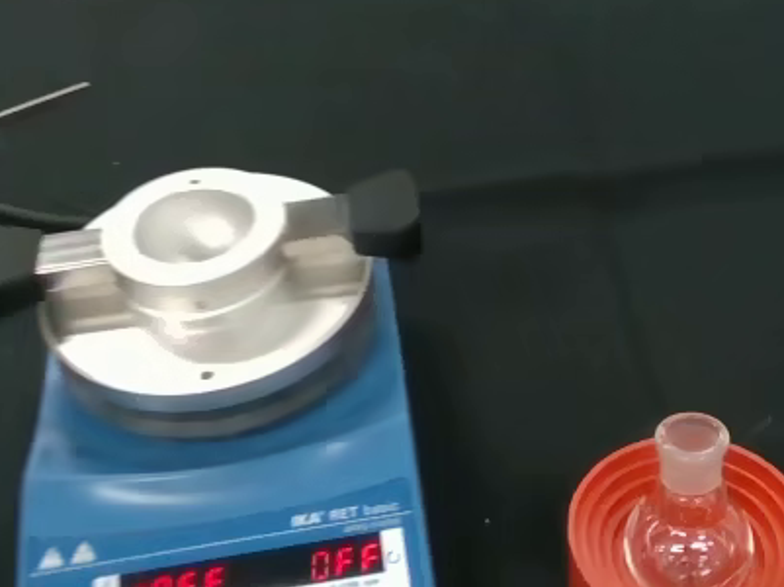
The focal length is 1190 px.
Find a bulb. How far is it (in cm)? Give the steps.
Location: (689, 539)
Edge pixels: (634, 510), (738, 510)
Size in pixels = 738 - 634 = 104 px
Physical size ~ 4.0 cm
Depth = focal length * physical size / size in pixels = 1190 * 4.0 / 104 = 45.8 cm
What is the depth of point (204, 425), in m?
0.490
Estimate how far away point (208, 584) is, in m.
0.461
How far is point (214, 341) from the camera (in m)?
0.492
